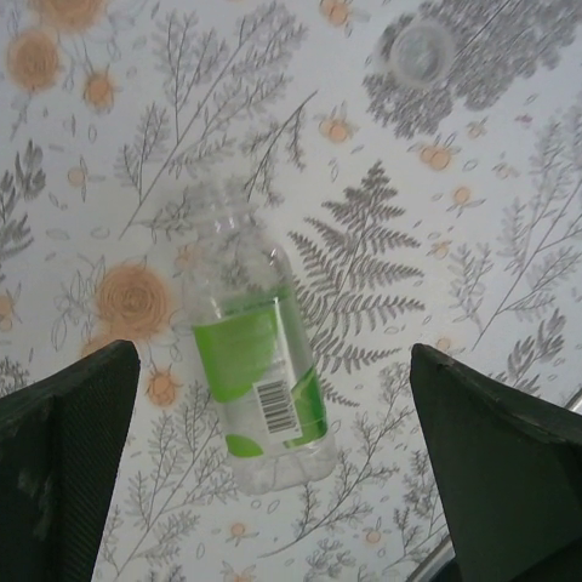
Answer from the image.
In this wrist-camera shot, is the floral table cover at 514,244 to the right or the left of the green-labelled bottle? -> right
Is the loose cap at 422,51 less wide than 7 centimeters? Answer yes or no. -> yes
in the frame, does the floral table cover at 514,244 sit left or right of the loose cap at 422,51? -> right
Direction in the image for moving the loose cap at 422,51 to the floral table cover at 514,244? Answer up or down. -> down
